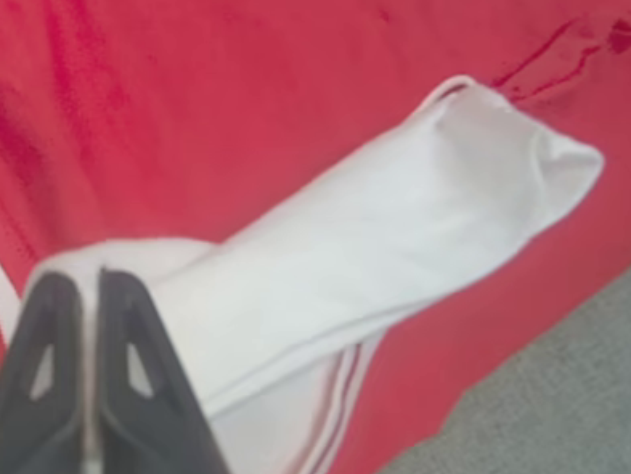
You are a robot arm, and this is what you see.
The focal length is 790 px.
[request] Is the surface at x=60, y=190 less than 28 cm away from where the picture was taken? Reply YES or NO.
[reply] YES
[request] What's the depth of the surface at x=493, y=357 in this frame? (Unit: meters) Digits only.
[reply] 0.226
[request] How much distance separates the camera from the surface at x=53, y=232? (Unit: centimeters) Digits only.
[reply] 17.9
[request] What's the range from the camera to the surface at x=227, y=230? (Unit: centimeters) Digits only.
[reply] 19.8
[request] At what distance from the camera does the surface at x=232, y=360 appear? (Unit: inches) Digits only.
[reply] 4.9
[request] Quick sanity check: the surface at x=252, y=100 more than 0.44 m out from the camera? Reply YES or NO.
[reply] NO
